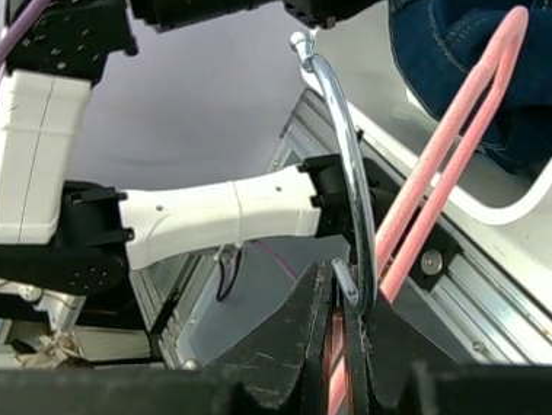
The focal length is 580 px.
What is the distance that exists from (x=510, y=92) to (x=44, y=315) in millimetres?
1540

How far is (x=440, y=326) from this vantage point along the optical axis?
63.1cm

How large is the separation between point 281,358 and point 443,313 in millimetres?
586

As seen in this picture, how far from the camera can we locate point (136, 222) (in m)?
0.551

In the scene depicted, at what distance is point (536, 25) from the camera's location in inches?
15.05

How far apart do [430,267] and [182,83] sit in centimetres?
42.2

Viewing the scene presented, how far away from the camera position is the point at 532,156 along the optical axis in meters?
0.447

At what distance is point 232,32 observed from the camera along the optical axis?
0.797 m

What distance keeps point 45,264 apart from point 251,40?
44.7cm

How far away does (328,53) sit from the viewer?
2.103 ft

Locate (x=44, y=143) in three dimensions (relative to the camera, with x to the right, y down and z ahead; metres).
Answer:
(-0.167, -0.047, 0.436)

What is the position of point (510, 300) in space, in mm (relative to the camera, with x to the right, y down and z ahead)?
(239, 95, 565)

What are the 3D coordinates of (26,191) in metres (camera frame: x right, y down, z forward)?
(-0.191, -0.013, 0.465)

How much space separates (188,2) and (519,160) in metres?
0.293

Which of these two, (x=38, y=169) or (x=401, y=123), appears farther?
(x=401, y=123)

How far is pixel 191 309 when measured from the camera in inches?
42.40

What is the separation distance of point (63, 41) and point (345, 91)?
0.329 m

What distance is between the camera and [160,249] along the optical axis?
56.3cm

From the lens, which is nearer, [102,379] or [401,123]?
[102,379]

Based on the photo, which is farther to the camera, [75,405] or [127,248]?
[127,248]

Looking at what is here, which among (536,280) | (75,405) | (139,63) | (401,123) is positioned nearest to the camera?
(75,405)

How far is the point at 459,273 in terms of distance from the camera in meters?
0.622

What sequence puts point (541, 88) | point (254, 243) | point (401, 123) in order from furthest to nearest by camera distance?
1. point (254, 243)
2. point (401, 123)
3. point (541, 88)
